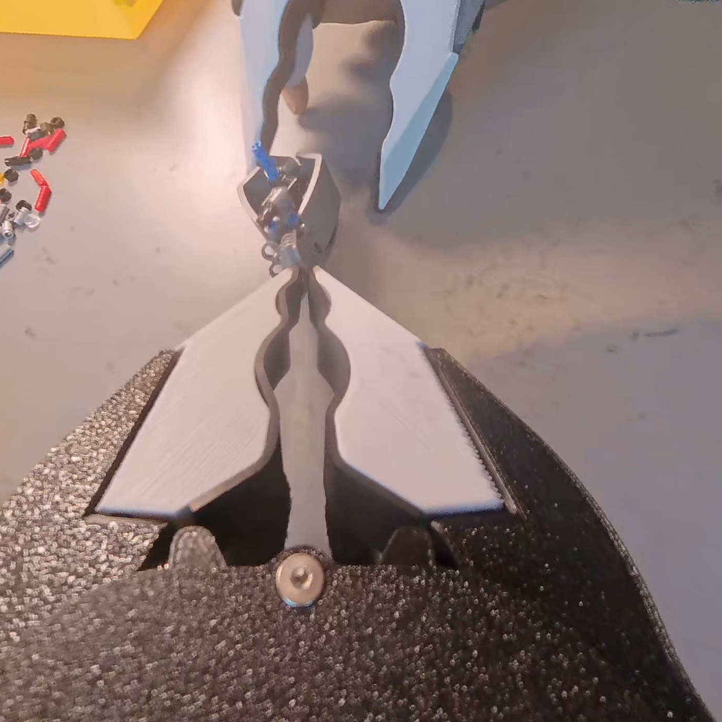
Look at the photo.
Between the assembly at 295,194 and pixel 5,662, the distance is 15.1 cm.
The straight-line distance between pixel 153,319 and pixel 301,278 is 9.7 cm.
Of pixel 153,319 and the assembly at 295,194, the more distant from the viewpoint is pixel 153,319.
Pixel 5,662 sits 4.6 cm from the camera.
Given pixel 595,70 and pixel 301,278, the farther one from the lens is pixel 595,70.
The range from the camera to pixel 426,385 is 9.1 cm.
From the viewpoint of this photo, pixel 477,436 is 8.1 cm away.
